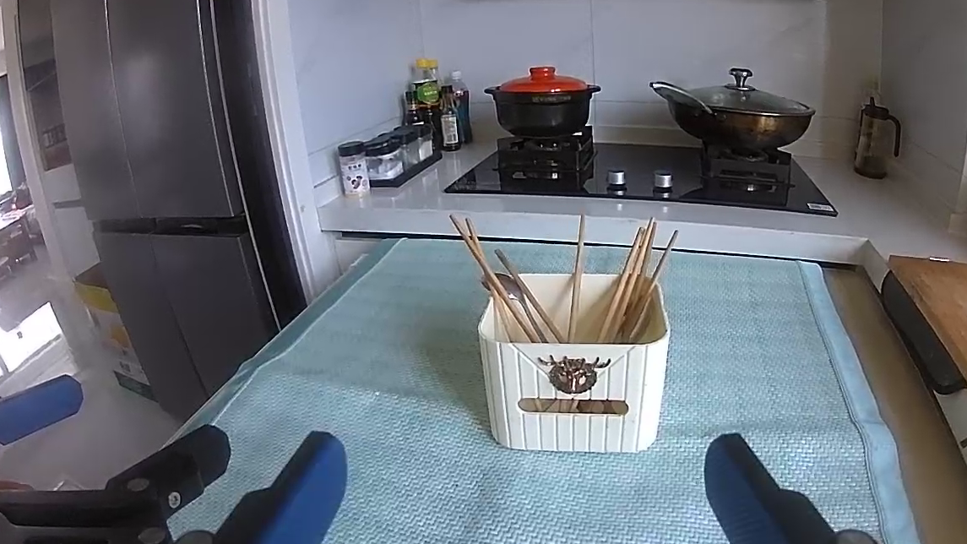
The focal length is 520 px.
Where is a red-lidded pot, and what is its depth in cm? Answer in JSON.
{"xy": [542, 105], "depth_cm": 103.8}
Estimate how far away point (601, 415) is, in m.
0.457
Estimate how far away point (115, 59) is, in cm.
92.5
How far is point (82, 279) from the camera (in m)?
1.553
